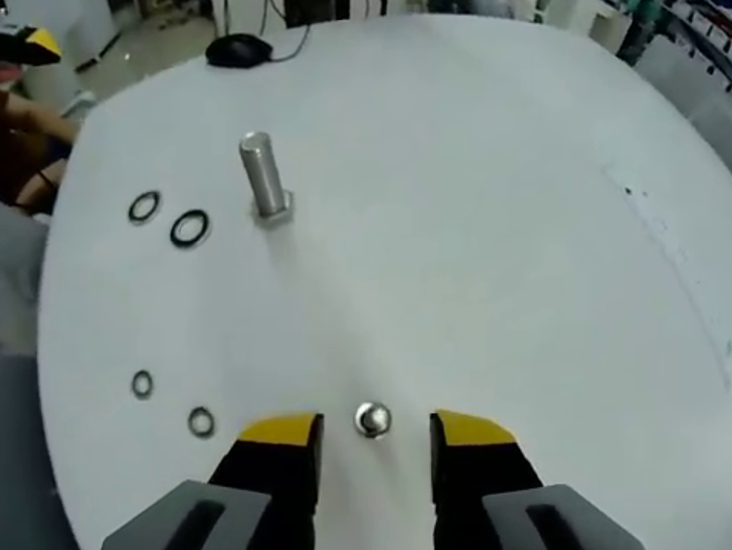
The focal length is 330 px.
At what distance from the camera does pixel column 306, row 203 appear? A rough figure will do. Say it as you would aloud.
Twenty-three centimetres
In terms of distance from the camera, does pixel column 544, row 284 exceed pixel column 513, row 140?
Nope
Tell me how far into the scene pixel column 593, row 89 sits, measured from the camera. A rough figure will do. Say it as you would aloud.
Thirty-eight centimetres
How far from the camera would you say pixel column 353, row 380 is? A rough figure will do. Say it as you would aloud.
Eighteen centimetres
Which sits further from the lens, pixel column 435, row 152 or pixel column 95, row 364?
Pixel column 435, row 152
